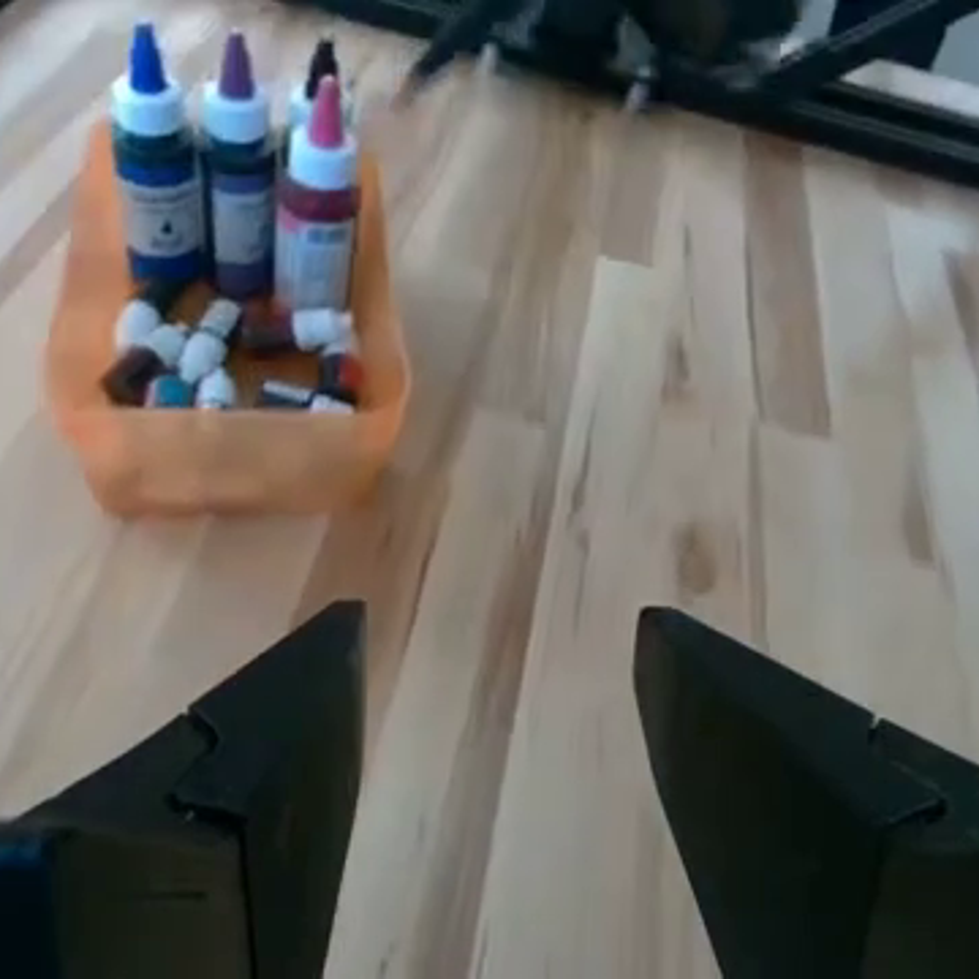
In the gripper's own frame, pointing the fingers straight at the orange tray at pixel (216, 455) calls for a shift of 9.0 cm left and 3.7 cm down.
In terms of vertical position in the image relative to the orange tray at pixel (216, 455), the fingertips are further down.
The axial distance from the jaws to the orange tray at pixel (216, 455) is 20.4 cm.
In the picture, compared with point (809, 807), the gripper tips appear higher.
